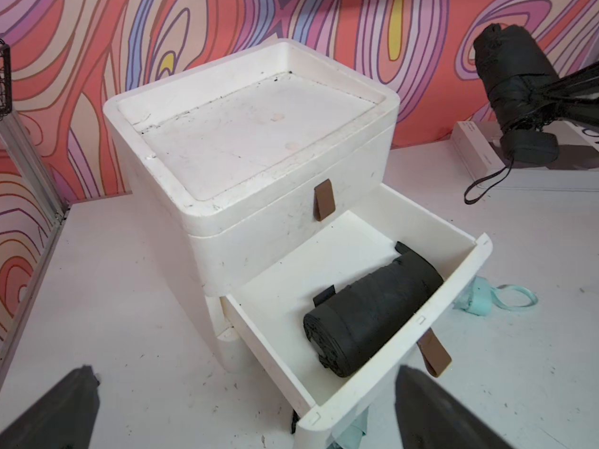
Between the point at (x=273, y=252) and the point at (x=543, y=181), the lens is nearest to the point at (x=273, y=252).
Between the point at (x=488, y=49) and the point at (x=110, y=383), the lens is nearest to the point at (x=110, y=383).
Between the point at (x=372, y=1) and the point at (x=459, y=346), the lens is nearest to the point at (x=459, y=346).
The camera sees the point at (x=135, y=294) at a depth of 467 mm.
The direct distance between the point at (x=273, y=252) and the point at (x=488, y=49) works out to 393 mm.
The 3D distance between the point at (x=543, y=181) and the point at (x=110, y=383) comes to 766 mm.
